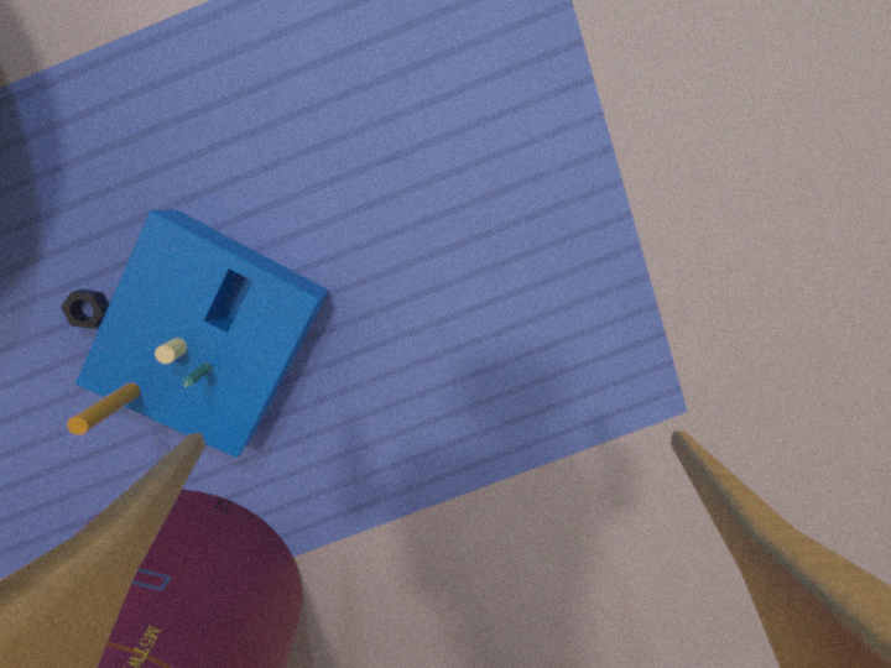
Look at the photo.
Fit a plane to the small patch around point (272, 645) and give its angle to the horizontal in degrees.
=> 89 deg
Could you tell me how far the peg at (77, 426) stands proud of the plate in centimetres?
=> 4 cm
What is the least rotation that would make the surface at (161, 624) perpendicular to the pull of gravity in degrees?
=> 89 deg
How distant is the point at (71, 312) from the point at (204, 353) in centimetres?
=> 7 cm
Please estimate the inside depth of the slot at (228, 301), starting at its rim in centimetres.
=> 2 cm
